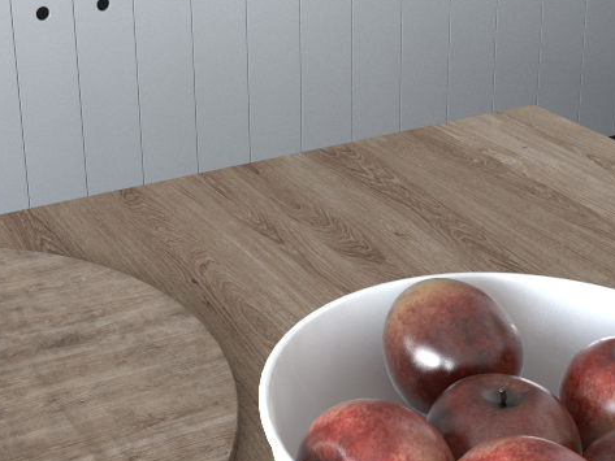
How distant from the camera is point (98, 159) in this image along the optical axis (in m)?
2.85

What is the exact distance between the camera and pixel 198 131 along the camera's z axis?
2.96 metres

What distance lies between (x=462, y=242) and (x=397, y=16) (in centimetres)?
193

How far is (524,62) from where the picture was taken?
11.1ft

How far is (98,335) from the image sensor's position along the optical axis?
1.05 meters

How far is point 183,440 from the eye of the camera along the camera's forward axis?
92cm

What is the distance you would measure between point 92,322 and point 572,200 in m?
0.59

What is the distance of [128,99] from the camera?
9.25ft

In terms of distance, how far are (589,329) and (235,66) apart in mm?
2170

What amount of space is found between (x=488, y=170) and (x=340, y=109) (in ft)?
5.63

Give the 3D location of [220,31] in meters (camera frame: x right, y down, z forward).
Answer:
(-0.21, -0.50, 2.88)

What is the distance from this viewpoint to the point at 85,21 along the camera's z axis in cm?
268

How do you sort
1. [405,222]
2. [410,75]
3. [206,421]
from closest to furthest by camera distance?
[206,421] < [405,222] < [410,75]

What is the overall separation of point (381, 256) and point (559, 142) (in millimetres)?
401

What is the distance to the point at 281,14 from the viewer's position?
116 inches

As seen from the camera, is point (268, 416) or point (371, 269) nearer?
point (268, 416)

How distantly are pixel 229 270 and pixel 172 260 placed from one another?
0.21 feet

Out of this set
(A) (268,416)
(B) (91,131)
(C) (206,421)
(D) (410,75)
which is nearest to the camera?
(A) (268,416)

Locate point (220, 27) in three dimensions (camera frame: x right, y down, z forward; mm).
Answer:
(-214, -508, 2870)

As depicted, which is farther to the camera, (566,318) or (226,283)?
(226,283)

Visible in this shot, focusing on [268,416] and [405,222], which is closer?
[268,416]

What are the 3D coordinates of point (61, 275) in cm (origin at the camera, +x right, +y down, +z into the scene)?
(-25, 5, 116)

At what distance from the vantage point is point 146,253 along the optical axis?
124 centimetres
